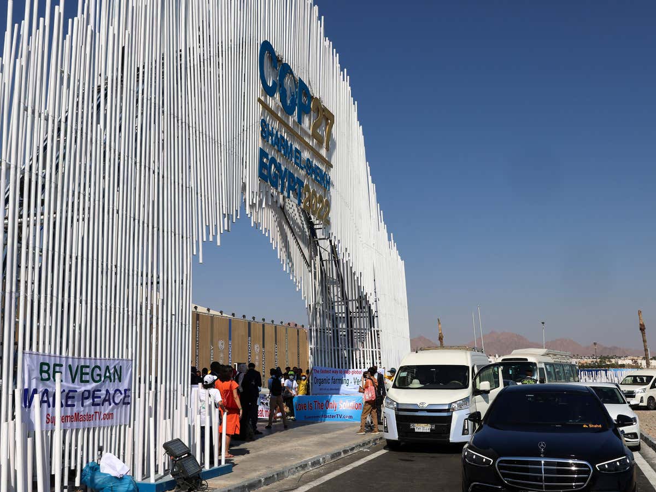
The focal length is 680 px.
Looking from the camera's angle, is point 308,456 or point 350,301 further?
point 350,301

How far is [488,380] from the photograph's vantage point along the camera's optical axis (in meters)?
16.5

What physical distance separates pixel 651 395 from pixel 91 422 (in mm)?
29318

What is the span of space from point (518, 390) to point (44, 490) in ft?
20.2

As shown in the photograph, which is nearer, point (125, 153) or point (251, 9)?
point (125, 153)

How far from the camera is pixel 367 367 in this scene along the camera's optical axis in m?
23.8

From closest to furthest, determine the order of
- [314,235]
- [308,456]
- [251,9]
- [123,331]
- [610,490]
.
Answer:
1. [610,490]
2. [123,331]
3. [308,456]
4. [251,9]
5. [314,235]

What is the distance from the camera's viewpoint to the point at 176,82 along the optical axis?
12191mm

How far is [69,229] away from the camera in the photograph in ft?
29.7

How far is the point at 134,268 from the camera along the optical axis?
34.7 ft

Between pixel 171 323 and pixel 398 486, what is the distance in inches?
181

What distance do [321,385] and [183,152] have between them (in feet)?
36.9

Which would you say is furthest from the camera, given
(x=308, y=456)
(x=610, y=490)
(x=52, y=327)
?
(x=308, y=456)

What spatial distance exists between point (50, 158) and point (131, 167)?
194 centimetres

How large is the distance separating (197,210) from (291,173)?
5.18 meters

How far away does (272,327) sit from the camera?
47.3m

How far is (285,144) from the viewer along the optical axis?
56.5 ft

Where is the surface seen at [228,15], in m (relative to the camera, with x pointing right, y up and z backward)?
(-2.14, 4.96, -14.62)

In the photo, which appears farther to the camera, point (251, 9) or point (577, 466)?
point (251, 9)

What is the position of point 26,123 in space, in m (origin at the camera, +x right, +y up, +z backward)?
(-3.71, 1.50, -8.29)

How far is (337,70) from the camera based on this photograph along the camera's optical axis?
72.7 ft

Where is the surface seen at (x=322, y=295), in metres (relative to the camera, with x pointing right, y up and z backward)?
(-0.19, -1.63, -22.42)

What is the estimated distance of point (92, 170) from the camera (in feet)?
31.7
